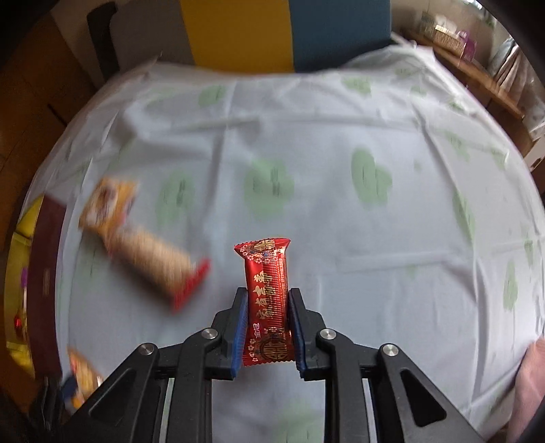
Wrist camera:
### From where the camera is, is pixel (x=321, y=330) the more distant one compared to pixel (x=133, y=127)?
No.

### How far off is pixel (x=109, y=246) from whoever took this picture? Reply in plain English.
The camera is separated from pixel (x=109, y=246) by 16.4 centimetres.

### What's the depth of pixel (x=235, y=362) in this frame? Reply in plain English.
The camera is separated from pixel (x=235, y=362) by 7.1 centimetres.

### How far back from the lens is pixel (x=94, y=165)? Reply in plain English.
Pixel (x=94, y=165) appears at a camera distance of 23.2 centimetres.

